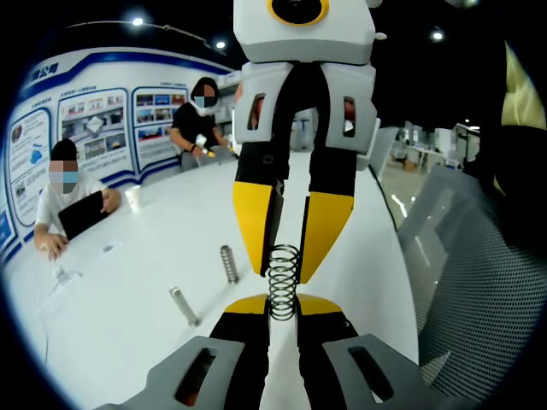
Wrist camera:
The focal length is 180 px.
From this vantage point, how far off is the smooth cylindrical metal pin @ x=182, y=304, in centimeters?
14.6 centimeters
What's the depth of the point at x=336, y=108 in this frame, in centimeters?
7.9 centimeters
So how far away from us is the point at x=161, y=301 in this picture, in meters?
0.191 meters
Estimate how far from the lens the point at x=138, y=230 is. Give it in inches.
15.1 inches
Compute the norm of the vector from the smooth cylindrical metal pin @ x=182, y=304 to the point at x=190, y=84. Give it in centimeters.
313.9 centimeters
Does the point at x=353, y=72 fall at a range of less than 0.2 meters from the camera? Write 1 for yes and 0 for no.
1
